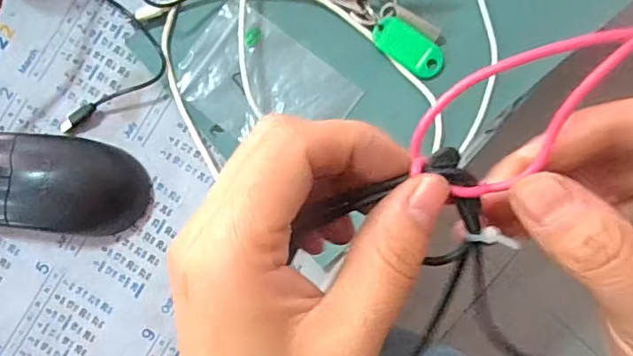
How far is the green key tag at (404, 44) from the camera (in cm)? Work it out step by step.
Endpoints: (376, 24), (442, 70)
True span ≈ 4.9 cm
Apparent span = √((442 - 376)² + (70 - 24)²) = 80 px
Focal length ≈ 540 px
Depth = focal length · true span / apparent span = 540 · 4.9 / 80 = 33.1 cm
